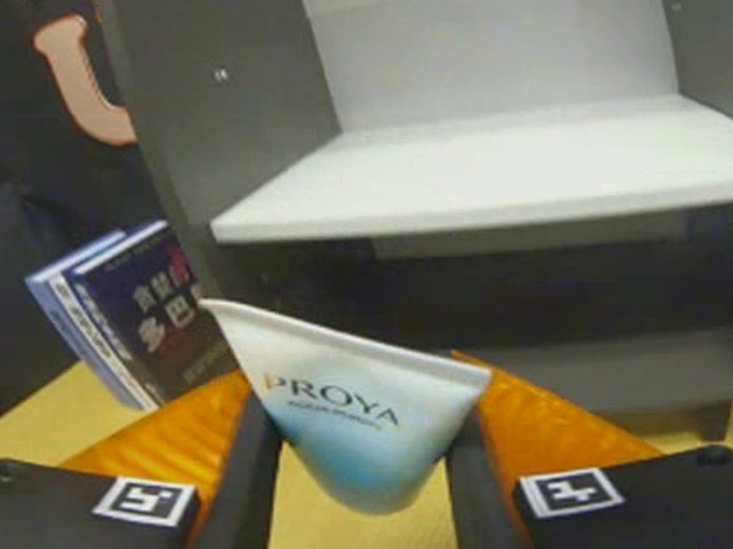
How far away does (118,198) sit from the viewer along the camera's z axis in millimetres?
931

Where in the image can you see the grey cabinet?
(208, 36)

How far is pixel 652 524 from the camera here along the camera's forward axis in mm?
71

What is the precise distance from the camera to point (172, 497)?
0.084 m

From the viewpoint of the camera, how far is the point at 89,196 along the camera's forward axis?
95.3cm

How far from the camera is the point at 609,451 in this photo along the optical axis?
3.95 inches

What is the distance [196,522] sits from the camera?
0.084 metres

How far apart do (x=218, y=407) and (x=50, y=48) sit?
0.979 meters

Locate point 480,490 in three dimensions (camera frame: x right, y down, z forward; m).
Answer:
(0.020, 0.046, 0.094)

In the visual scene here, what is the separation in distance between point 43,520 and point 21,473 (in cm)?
1.6

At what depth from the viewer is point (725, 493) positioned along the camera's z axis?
0.073 meters

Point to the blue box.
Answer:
[131,311]

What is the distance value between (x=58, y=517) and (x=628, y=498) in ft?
0.298

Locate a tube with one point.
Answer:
[357,418]

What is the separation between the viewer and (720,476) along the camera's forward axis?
0.077m

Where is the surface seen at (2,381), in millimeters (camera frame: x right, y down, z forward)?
(-792, 314, 1031)
